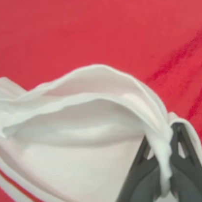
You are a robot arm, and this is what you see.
What is the depth value of the garment at pixel x=40, y=8? No need to be exact. Tell me briefly. Answer: The distance from the camera to the garment at pixel x=40, y=8 is 193 millimetres.
What is the depth value of point x=182, y=94? No need to be exact. Tell me briefly. Answer: The distance from the camera to point x=182, y=94 is 139 millimetres.
What is the depth value of point x=162, y=63? No need to be exact. Tell me briefly. Answer: The distance from the camera to point x=162, y=63 is 147 millimetres.
What is the depth value of point x=78, y=48? No need to be exact. Tell me briefly. Answer: The distance from the camera to point x=78, y=48 is 171 millimetres.
What is the depth value of point x=72, y=26? No need to be exact. Tell me briefly. Answer: The distance from the camera to point x=72, y=26 is 180 millimetres.
What is the depth value of point x=15, y=179? No need to be exact. Tell me briefly. Answer: The distance from the camera to point x=15, y=179 is 139 millimetres.
